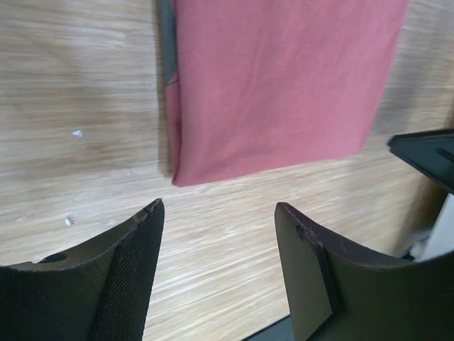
Question: State the distance between the gripper fingertips and the red cloth at [279, 87].
1: 10.2 cm 2: 17.4 cm
Answer: 1

